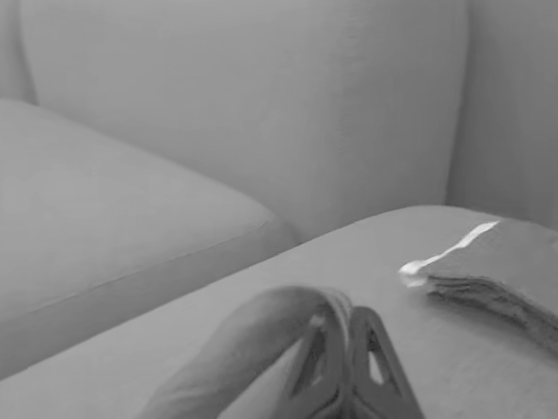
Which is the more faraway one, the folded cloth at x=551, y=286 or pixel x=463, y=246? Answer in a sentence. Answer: I'd go with pixel x=463, y=246.
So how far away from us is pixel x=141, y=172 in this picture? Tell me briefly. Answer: Around 75.1 centimetres.
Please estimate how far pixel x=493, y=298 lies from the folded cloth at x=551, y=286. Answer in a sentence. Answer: I'd say 4.3 centimetres.
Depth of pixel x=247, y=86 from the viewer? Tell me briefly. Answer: Somewhere near 75.3 centimetres.
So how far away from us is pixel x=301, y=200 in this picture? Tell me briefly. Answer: Depth: 72.7 centimetres.
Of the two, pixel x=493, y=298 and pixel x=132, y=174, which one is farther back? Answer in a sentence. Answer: That would be pixel x=132, y=174.
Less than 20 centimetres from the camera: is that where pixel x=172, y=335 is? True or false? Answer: False.
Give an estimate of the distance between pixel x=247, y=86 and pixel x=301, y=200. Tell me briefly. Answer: Just about 18.4 centimetres.
